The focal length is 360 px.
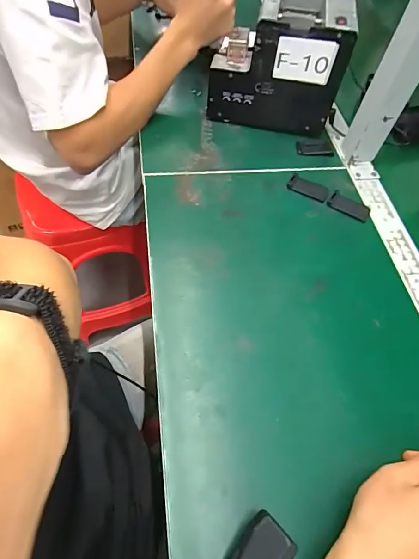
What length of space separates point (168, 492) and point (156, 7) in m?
0.779

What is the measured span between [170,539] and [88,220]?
629mm

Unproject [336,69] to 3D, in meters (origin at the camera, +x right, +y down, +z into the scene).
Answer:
(0.165, -0.275, 0.492)

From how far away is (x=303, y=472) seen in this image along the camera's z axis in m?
0.328

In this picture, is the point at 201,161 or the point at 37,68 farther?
the point at 201,161

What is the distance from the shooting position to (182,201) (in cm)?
48.4

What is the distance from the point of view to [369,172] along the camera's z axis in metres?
0.544

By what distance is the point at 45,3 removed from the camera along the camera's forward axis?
1.337 ft

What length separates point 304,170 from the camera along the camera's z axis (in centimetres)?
53.8

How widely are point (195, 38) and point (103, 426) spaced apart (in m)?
0.552

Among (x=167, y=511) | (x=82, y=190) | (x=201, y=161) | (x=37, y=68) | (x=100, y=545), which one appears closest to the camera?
(x=167, y=511)

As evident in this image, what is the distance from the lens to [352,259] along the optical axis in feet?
1.501

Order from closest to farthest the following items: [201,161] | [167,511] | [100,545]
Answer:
[167,511]
[100,545]
[201,161]

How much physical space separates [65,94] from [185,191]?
190 mm

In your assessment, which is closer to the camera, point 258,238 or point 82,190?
point 258,238

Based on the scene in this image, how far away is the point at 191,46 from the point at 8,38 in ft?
0.824

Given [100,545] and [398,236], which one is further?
[398,236]

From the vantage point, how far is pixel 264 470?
32.7 centimetres

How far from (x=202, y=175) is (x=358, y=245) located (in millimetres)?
227

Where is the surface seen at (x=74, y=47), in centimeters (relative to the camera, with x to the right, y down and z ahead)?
(-16.9, -28.5, 44.9)

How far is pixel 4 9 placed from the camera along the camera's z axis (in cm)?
40.6

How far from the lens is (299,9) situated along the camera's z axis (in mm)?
530

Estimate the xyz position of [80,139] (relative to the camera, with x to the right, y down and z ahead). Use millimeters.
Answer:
(-178, -190, 492)
